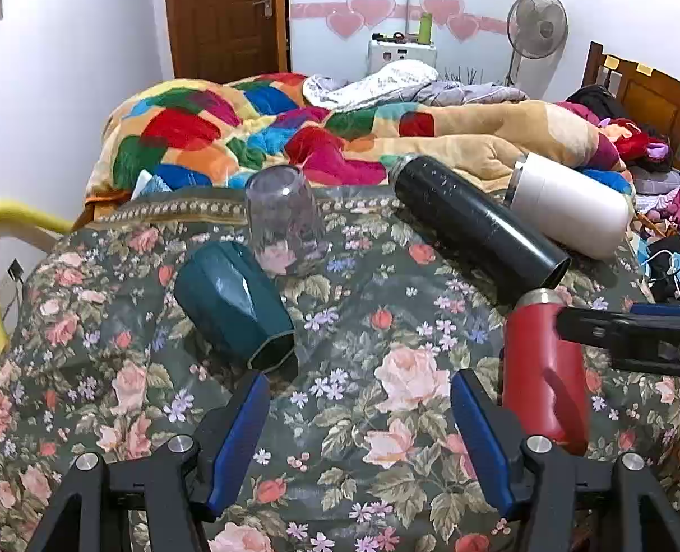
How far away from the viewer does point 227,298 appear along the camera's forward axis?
0.22m

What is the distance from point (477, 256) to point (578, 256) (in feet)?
0.50

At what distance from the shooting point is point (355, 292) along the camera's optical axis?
11.63 inches

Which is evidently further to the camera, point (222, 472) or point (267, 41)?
point (267, 41)

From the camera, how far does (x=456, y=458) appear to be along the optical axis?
0.19 meters

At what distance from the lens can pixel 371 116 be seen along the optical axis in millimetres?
755

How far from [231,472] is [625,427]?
0.946 ft

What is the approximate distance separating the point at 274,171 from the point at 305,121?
529 millimetres

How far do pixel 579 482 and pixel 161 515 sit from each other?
0.301ft

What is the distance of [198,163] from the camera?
575mm

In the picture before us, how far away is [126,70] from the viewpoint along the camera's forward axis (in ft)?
5.20

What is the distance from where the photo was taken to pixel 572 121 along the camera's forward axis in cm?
60.0

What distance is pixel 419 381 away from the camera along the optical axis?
23.4 cm

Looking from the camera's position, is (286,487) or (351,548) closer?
(351,548)

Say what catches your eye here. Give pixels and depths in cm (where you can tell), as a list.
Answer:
- colourful blanket (259, 124): 80.7 cm
- fan (537, 29): 120.0 cm
- white flask (570, 205): 28.5 cm
- black flask (478, 230): 27.8 cm
- clear cup (285, 222)
- teal cup (234, 309): 21.9 cm

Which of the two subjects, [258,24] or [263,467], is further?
[258,24]

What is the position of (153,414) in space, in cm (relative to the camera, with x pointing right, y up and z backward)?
(-14.3, -10.3, -22.0)

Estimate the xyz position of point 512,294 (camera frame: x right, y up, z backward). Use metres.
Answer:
(0.144, -0.014, -0.262)
